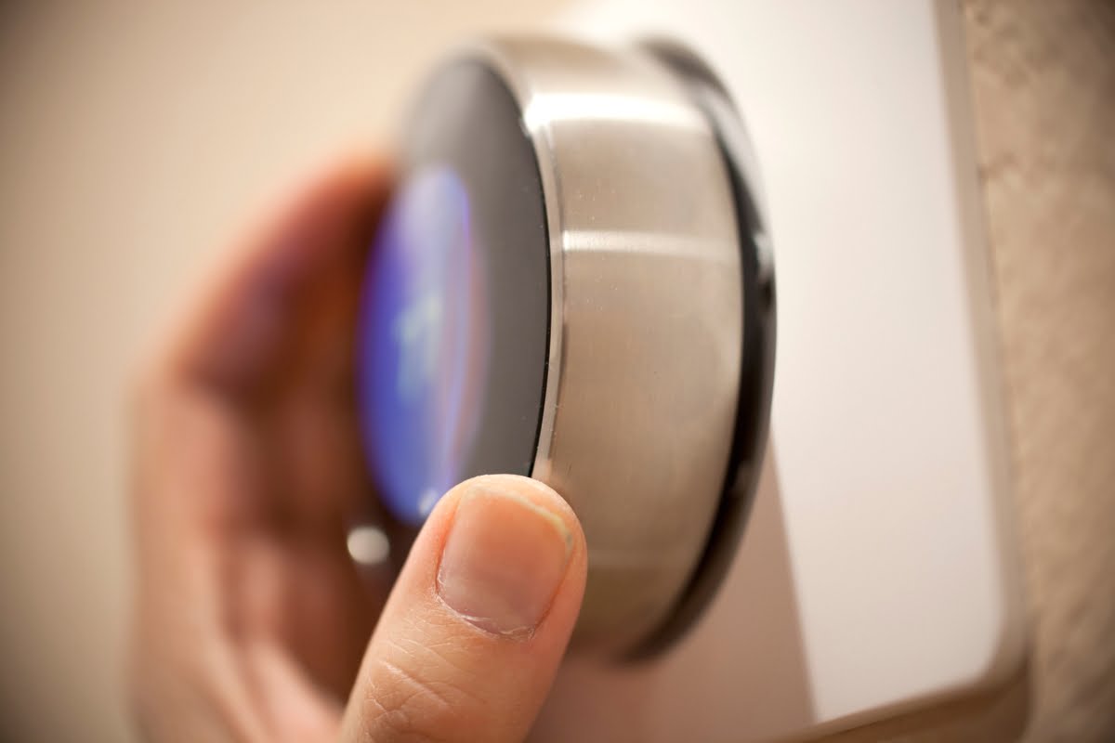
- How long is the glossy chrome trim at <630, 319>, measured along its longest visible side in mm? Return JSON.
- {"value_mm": 68}
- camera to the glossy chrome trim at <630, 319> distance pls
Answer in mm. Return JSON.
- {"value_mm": 87}
